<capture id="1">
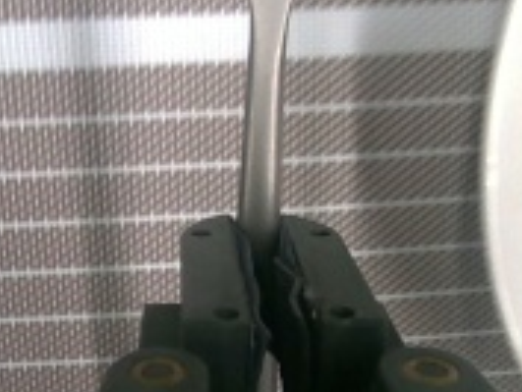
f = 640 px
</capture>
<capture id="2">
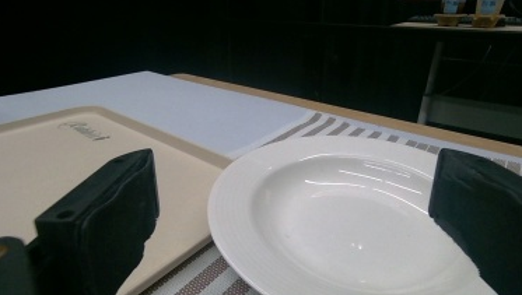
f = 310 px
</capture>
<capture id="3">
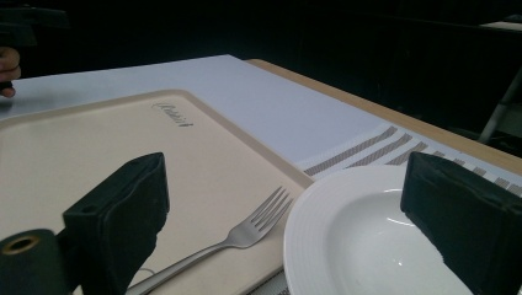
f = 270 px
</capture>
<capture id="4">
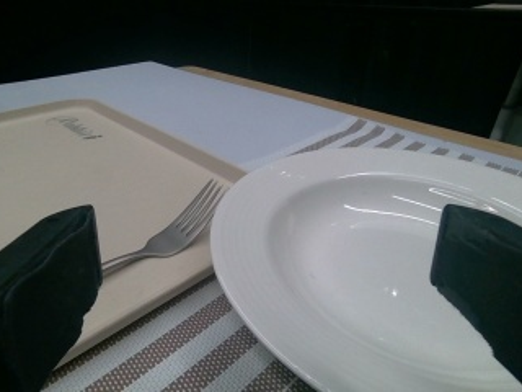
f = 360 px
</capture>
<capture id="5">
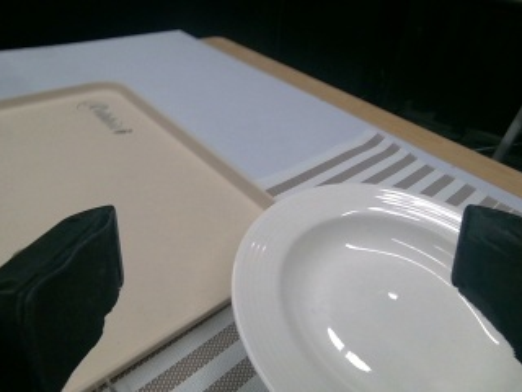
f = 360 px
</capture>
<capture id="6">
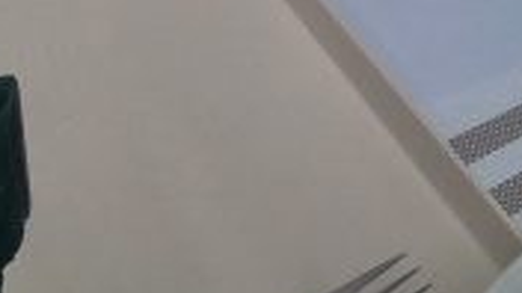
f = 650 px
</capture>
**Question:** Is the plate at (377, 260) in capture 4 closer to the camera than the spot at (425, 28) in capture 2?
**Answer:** Yes

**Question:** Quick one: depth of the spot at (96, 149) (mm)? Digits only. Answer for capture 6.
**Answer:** 218

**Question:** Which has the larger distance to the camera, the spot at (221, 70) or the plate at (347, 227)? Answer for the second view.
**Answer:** spot at (221, 70)

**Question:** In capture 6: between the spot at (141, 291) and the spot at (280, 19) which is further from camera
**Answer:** spot at (280, 19)

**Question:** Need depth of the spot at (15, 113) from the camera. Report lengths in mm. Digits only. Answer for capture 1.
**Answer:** 154

